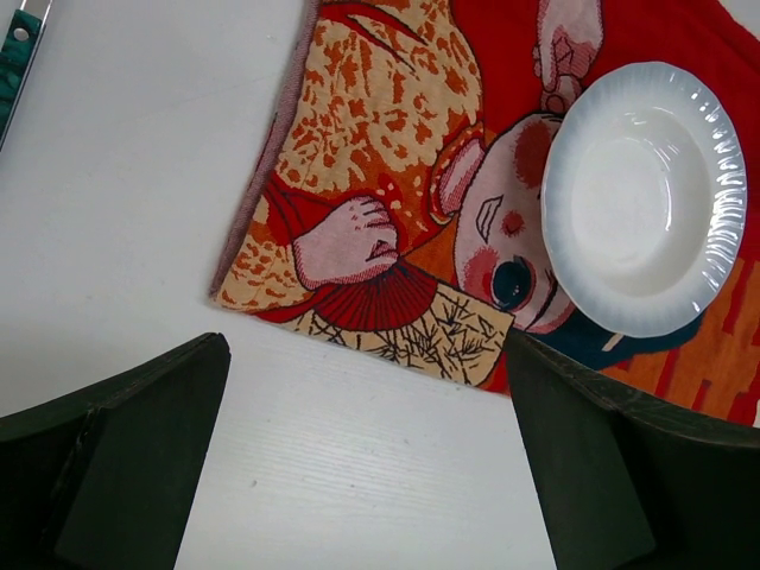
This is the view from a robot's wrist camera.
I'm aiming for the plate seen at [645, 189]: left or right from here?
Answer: I'm going with right.
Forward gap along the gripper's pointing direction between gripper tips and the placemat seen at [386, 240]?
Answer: About 14.8 centimetres along the axis.
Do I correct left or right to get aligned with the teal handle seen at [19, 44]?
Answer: That's left.
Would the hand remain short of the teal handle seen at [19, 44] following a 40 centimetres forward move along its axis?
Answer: no
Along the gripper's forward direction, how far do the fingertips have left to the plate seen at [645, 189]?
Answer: Something like 22.8 centimetres.
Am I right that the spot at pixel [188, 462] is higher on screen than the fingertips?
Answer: No.
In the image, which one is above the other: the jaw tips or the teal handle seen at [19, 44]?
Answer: The teal handle seen at [19, 44] appears above the jaw tips in the image.
